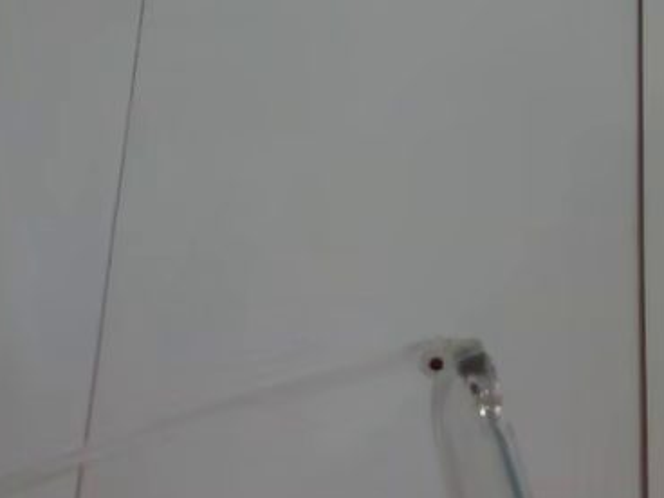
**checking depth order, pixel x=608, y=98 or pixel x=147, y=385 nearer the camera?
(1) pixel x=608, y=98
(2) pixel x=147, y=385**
1

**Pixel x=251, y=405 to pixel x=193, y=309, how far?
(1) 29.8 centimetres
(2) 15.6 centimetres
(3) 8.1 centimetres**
3

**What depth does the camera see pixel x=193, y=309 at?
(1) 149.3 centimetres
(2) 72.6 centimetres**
2

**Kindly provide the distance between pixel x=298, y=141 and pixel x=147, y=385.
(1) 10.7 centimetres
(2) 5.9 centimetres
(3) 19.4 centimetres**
3

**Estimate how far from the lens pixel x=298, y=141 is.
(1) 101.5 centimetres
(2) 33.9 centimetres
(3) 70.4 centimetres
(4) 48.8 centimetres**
3

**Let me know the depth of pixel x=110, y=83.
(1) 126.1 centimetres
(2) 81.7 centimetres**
2

